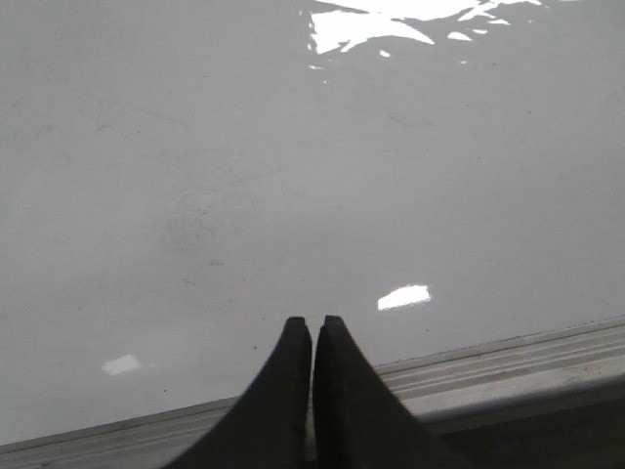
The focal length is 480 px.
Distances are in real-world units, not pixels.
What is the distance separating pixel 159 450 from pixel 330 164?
0.393 feet

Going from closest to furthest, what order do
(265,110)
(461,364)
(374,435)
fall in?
1. (374,435)
2. (461,364)
3. (265,110)

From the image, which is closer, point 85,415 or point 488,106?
point 85,415

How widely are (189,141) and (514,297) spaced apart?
0.135 meters

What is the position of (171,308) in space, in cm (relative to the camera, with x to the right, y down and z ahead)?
(-5.2, 3.4, 17.8)

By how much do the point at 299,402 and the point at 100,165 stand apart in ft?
0.476

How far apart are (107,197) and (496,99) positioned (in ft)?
0.520

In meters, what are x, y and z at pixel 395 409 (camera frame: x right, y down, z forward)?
(0.013, 0.031, 0.076)

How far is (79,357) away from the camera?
174 mm

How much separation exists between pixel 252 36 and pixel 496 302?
13.9 cm

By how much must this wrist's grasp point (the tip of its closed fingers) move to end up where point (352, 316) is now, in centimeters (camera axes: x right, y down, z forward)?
(1.5, 0.4, 6.0)

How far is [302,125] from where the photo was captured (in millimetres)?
191

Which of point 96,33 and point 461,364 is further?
point 96,33

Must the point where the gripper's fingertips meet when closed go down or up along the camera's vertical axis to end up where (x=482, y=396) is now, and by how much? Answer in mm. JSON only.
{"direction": "down", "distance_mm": 28}

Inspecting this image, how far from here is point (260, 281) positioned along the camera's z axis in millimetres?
179

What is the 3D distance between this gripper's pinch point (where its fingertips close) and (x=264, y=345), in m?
0.063

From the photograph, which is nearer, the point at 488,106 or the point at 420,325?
the point at 420,325

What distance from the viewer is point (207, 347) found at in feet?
0.569

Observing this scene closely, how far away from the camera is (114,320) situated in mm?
178

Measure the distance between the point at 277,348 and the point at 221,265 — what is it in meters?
0.092

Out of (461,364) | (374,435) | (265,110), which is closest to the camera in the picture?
(374,435)

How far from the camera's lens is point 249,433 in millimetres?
68

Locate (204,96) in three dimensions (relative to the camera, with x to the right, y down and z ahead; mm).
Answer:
(-43, -47, 192)

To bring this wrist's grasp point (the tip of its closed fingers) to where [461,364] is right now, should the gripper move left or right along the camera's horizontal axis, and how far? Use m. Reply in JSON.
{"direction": "right", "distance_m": 0.052}

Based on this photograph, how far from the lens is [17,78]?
0.192 meters

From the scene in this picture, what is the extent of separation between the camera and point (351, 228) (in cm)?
18.4

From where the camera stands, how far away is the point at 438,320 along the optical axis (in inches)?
6.87
